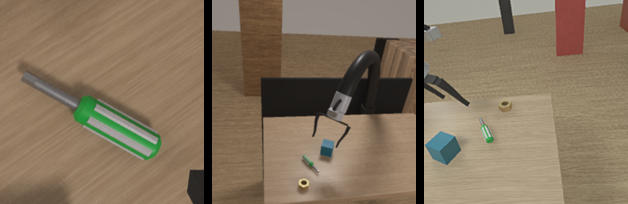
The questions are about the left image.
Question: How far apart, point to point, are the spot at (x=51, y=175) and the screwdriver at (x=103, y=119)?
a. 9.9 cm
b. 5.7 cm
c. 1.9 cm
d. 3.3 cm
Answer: b

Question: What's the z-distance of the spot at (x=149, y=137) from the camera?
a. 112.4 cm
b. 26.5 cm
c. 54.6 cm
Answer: b

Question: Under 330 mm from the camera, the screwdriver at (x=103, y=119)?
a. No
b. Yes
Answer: b

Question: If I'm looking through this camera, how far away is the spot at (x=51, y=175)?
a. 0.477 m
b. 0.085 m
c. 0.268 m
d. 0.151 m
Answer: c

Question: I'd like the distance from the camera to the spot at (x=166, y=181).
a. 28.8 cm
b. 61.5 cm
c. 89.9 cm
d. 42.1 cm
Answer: a

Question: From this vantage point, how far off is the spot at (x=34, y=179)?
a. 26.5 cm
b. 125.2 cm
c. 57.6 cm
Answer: a

